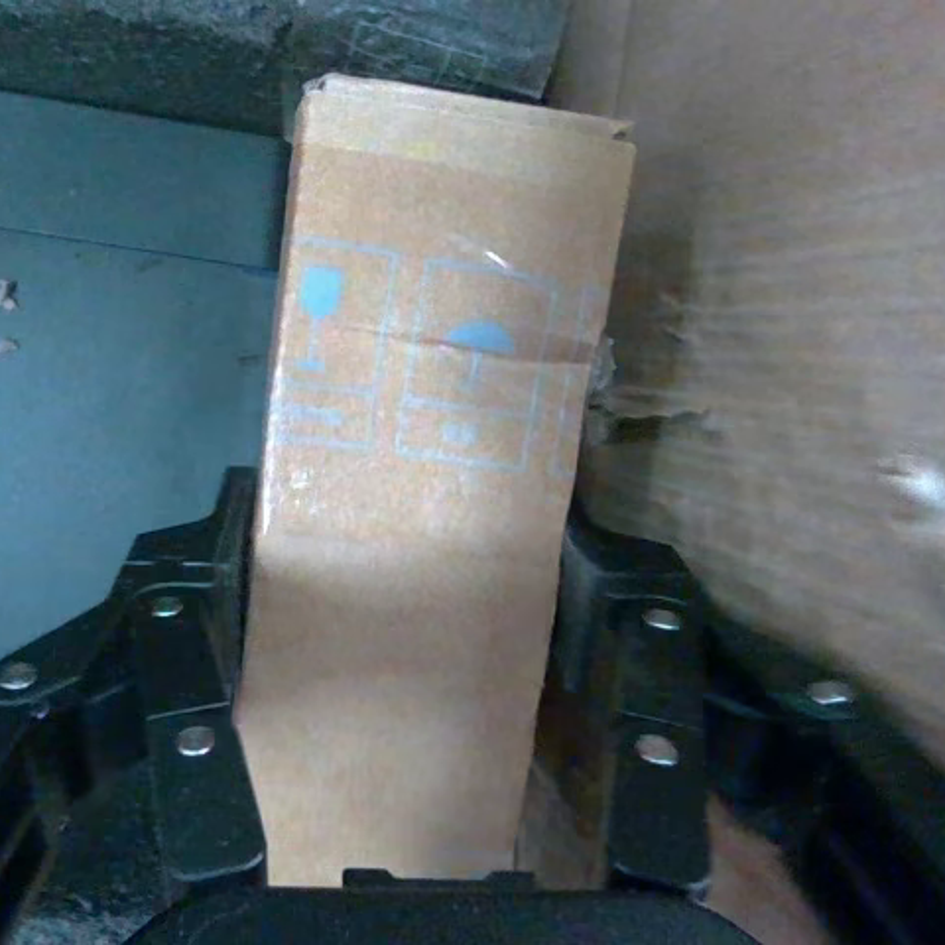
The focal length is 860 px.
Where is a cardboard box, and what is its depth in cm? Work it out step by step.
Location: (432, 532)
Opposite edges: (261, 472), (563, 520)
Size in pixels = sqrt((563 - 261)**2 + (520 - 472)**2) = 306 px
Physical size ~ 4.8 cm
Distance = focal length * physical size / size in pixels = 860 * 4.8 / 306 = 13.5 cm
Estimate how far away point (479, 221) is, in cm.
12.7
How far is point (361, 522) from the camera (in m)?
0.13
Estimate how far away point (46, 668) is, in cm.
10.6
